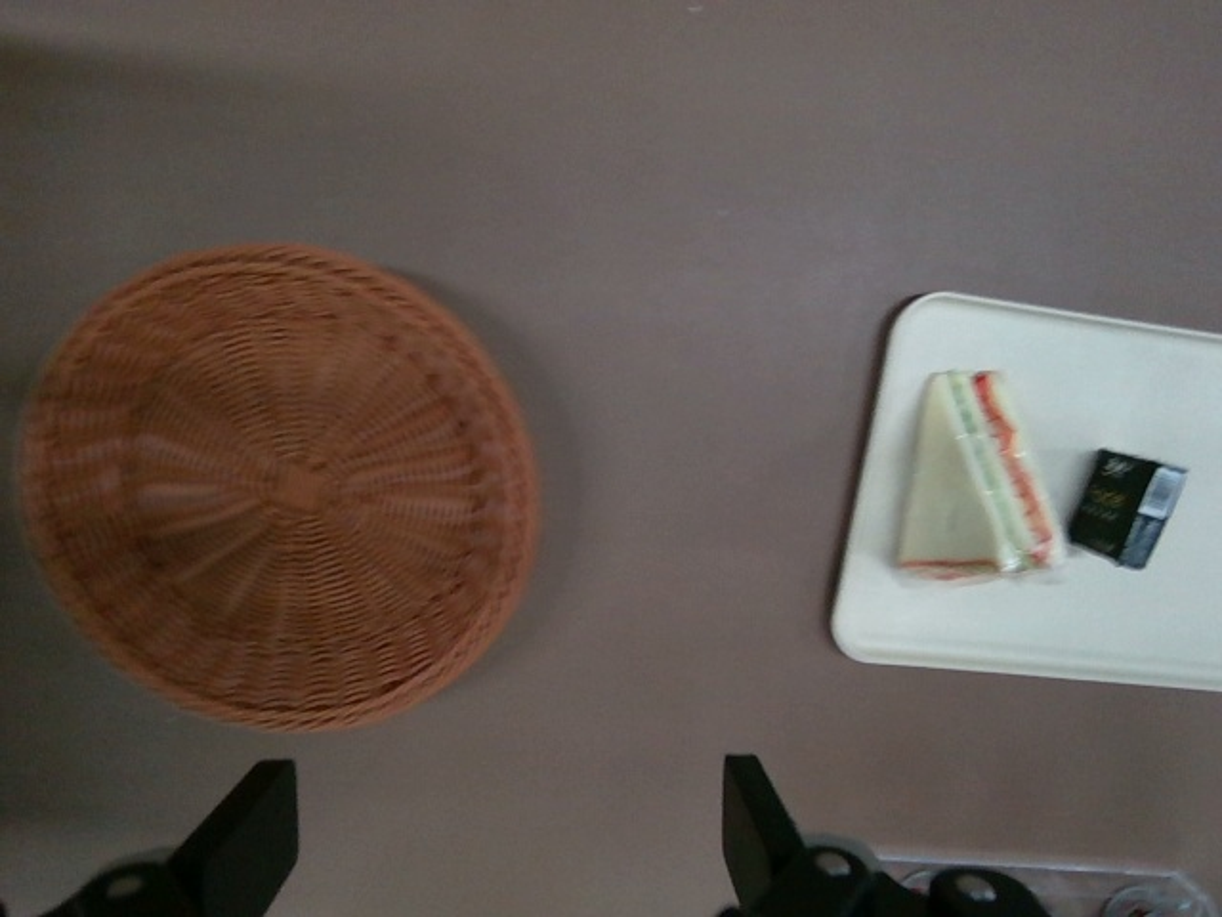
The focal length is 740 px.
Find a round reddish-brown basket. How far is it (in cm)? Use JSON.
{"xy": [268, 478], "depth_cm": 46.1}
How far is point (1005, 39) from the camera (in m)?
0.47
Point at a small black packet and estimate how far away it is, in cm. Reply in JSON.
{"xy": [1129, 505], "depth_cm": 49.7}
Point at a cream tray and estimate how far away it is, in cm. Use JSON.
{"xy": [1144, 621], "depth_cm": 56.2}
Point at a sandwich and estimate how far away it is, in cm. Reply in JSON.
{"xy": [974, 478], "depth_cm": 46.6}
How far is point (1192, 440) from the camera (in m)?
0.54
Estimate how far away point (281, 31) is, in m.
0.43
